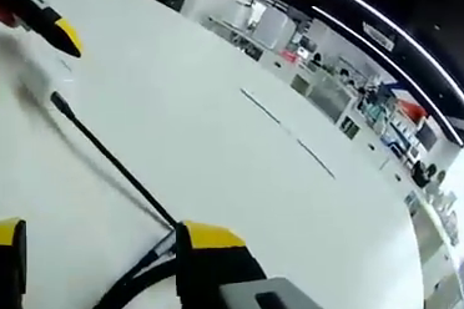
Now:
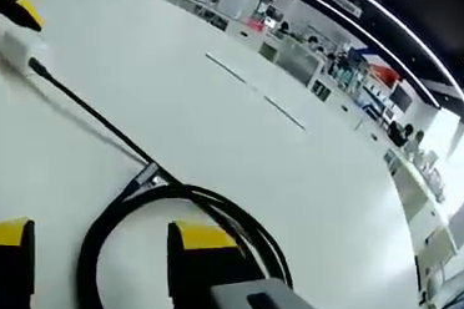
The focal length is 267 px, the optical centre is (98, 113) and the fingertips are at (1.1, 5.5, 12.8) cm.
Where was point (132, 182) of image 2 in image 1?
[151, 253]
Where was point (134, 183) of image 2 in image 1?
[152, 254]
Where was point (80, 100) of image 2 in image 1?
[101, 145]
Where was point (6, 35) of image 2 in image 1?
[31, 63]
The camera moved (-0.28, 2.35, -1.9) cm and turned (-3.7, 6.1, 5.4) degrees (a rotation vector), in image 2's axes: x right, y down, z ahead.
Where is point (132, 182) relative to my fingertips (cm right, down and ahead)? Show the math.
In image 1: (151, 253)
Lens distortion: too large to triangulate
Estimated depth ≈ 18.0 cm
Right of the camera ≈ 2.4 cm
Down from the camera ≈ 4.8 cm
From the fingertips = (right, down, depth) - fingertips = (2.4, 4.8, 18.0) - (1.1, 5.5, 12.8) = (1.3, -0.7, 5.2) cm
Between the fingers? no
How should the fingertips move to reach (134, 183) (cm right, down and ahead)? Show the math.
In image 1: (152, 254)
Lens distortion: too large to triangulate
Estimated depth ≈ 17.9 cm
Right of the camera ≈ 2.5 cm
Down from the camera ≈ 4.9 cm
From the fingertips = (right, down, depth) - fingertips = (2.5, 4.9, 17.9) - (1.1, 5.5, 12.8) = (1.4, -0.6, 5.1) cm
Between the fingers? no
